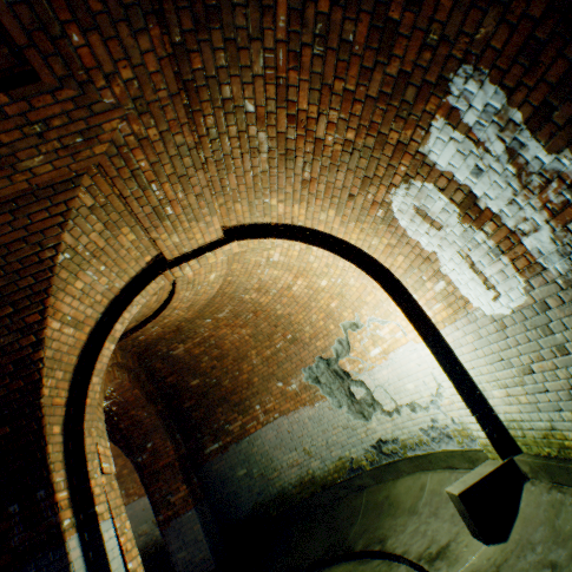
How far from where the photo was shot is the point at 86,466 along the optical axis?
4.30m

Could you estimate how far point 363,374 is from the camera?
281 inches

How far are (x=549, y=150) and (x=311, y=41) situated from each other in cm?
176

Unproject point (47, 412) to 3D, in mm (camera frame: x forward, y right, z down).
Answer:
(4134, -2485, 1308)

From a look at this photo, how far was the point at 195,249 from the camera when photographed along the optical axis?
5135 millimetres

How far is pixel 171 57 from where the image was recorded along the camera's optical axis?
2.71 m

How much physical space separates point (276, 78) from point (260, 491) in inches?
320

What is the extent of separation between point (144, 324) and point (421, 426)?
498 centimetres

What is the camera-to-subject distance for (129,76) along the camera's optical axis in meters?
2.59

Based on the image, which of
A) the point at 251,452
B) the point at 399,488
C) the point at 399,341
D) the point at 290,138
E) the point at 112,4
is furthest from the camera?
the point at 251,452

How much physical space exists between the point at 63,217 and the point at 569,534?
17.2ft

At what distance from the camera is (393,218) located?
409cm

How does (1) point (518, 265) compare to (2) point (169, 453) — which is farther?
(2) point (169, 453)

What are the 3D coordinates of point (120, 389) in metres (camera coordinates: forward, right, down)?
(7.33, -3.08, 1.93)

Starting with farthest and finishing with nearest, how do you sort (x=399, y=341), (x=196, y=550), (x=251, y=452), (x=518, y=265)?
(x=251, y=452) > (x=196, y=550) > (x=399, y=341) > (x=518, y=265)

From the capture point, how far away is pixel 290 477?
326 inches

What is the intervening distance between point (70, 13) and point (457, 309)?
412cm

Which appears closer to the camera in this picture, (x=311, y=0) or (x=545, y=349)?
(x=311, y=0)

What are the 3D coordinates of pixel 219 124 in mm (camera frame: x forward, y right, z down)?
(3428, -603, -1497)

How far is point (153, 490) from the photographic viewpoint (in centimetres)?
790

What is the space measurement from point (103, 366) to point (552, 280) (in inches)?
191

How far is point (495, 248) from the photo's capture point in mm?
3113

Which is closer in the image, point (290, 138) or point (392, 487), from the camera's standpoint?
point (290, 138)
